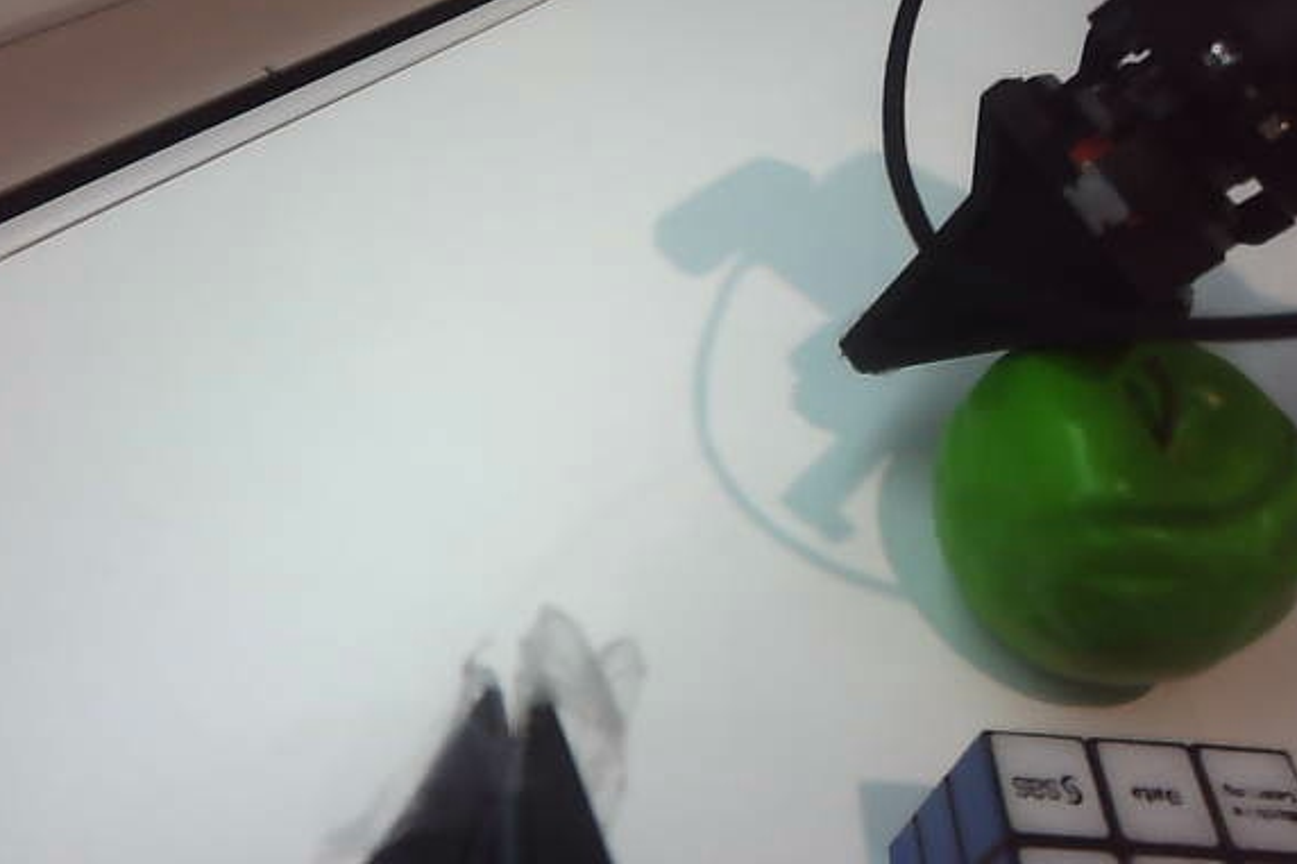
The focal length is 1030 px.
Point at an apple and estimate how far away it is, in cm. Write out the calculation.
Pixel: (1125, 511)
Edges: (1124, 352), (1124, 683)
Span in pixels = 683 - 352 = 331 px
Real span: about 7.1 cm
Distance = focal length * real span / span in pixels = 1030 * 7.1 / 331 = 22.1 cm
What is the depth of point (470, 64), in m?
0.417
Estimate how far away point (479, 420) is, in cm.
28.9
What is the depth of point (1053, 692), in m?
0.249
